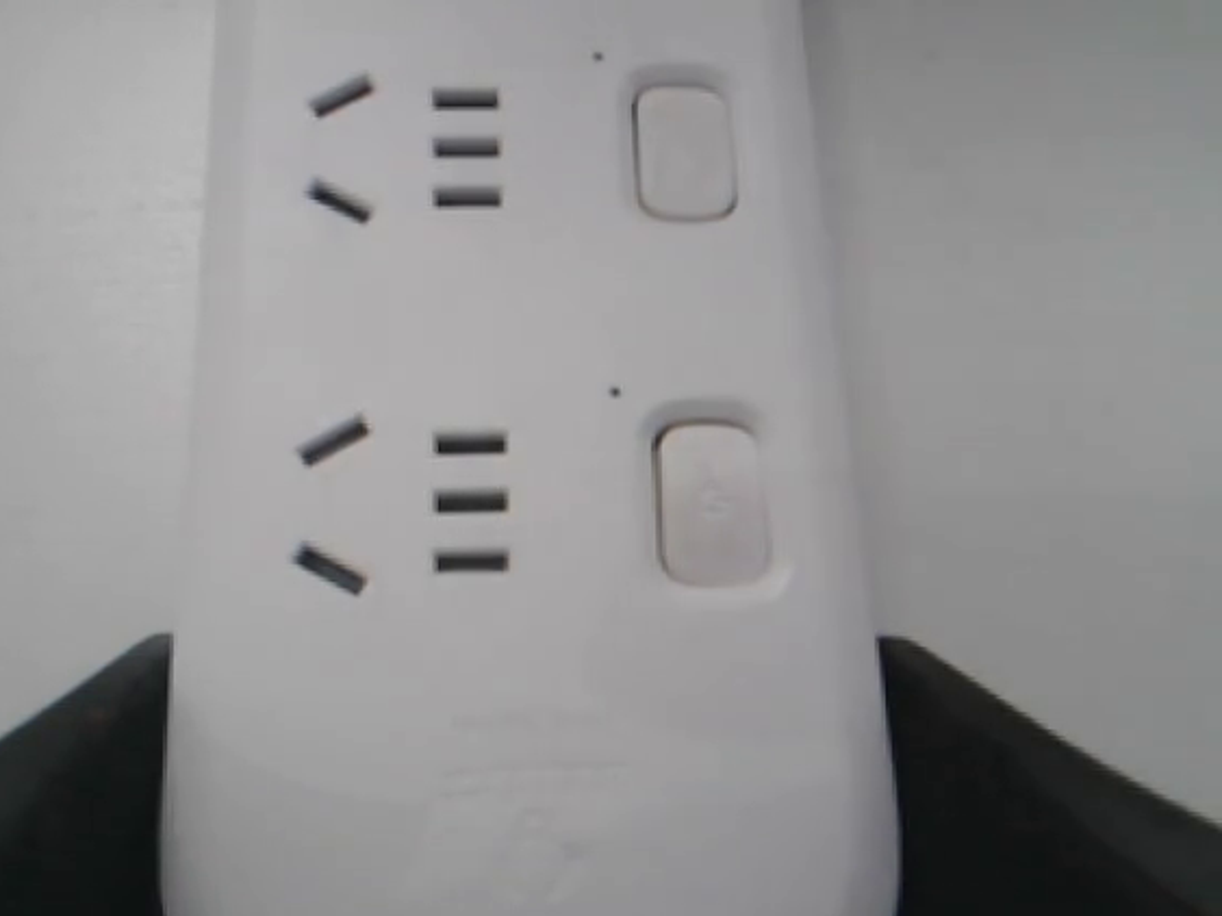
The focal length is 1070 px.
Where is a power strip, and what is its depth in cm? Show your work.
Position in the image: (530, 758)
Opposite edges: (192, 520), (854, 520)
Size in pixels = 854 - 192 = 662 px
Real size ~ 6.6 cm
Distance from the camera = focal length * real size / size in pixels = 1070 * 6.6 / 662 = 10.7 cm
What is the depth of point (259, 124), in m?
0.117
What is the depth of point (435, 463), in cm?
10.6
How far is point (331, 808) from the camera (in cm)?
9.6
